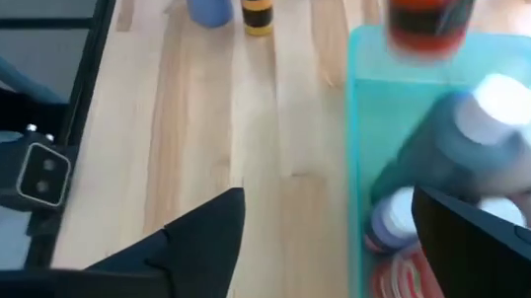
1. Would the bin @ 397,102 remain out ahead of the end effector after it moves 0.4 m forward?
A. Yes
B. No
B
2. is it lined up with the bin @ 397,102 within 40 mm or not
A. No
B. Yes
A
